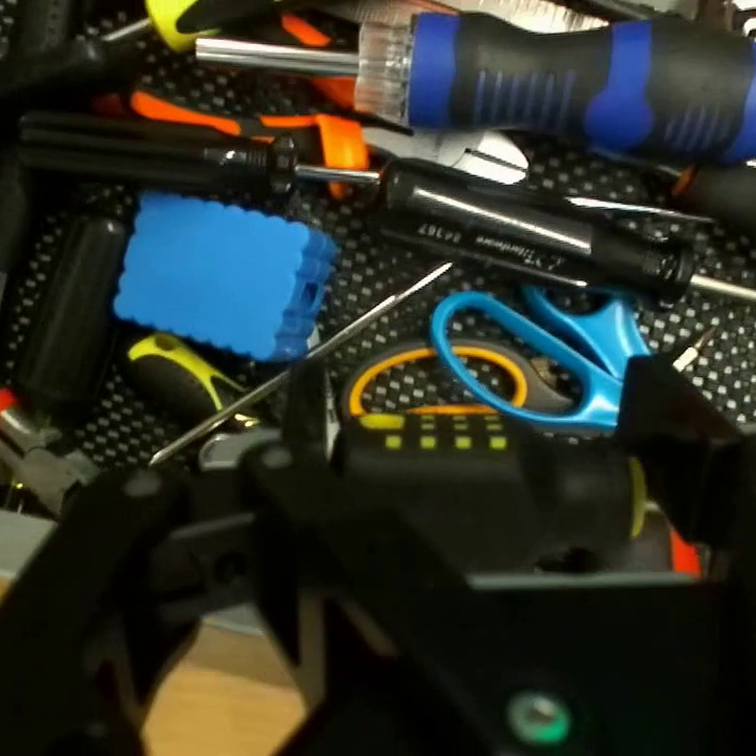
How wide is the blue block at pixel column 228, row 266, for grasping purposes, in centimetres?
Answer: 5.0 centimetres.
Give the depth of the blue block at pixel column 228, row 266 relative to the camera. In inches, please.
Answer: 11.0 inches.
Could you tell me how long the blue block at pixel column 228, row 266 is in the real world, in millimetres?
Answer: 74 millimetres.
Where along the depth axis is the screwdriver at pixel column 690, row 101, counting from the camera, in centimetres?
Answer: 23.5 centimetres.
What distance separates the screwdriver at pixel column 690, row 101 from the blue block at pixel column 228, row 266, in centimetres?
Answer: 16.1 centimetres.
